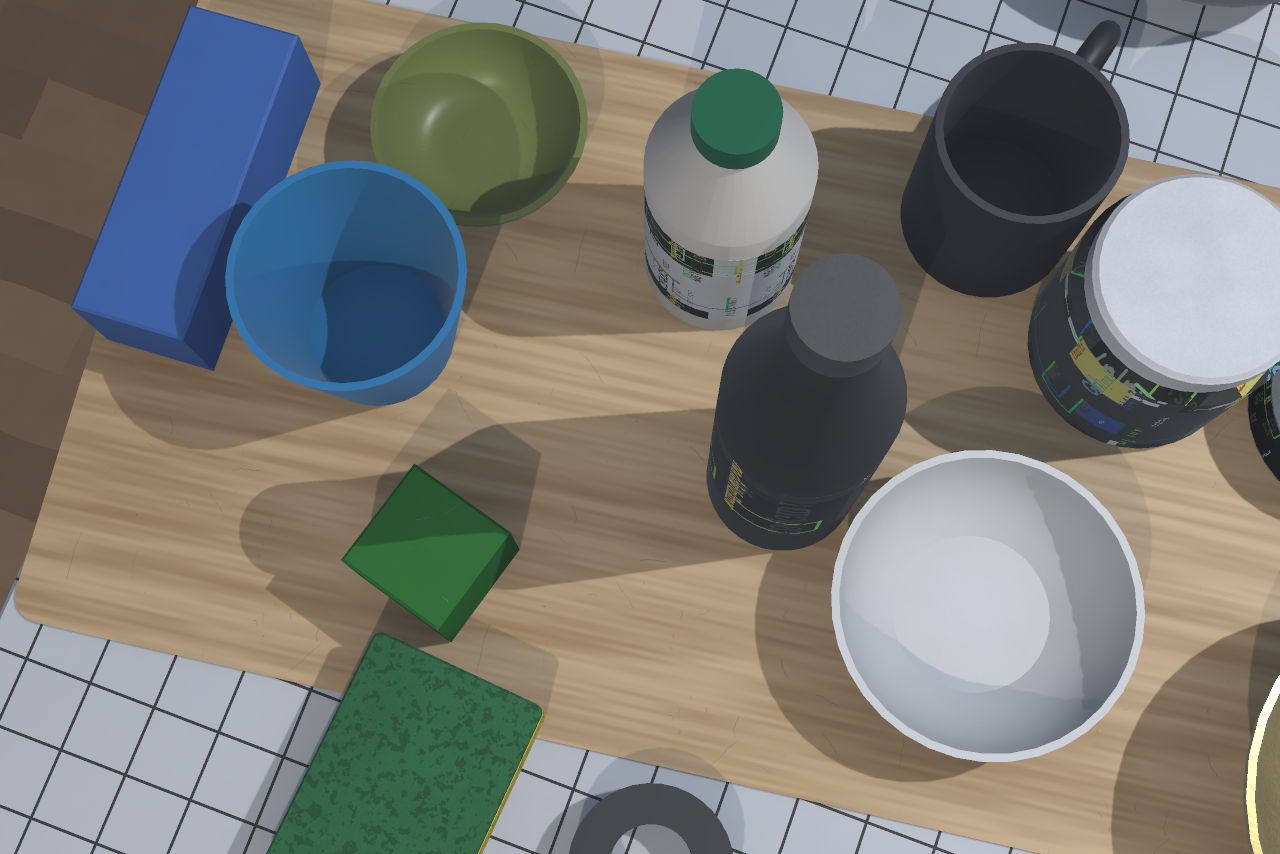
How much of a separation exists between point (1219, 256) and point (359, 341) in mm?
331

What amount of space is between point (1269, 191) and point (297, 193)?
395 mm

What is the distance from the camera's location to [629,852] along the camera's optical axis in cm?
63.9

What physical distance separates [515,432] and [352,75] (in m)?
0.171

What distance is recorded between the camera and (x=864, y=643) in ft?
2.090

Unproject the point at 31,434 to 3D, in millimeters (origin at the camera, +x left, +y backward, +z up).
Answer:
(488, -1343, -6)

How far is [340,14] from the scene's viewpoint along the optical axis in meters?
0.716

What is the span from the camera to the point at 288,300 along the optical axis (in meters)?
0.659

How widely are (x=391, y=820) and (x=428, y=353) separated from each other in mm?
172

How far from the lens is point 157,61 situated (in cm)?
141.4

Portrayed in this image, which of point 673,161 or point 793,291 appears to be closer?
point 793,291

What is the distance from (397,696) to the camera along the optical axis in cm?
62.5

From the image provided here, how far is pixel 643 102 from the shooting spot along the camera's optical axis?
70.6 centimetres

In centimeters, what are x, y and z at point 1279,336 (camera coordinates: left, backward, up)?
(-22.2, -58.1, 3.1)

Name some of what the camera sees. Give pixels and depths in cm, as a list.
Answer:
- jar (1162, 312): 58.3 cm
- bowl (988, 606): 65.3 cm

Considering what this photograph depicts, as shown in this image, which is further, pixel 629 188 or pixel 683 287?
pixel 629 188

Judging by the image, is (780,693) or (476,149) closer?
(780,693)

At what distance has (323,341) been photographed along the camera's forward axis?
2.229 feet
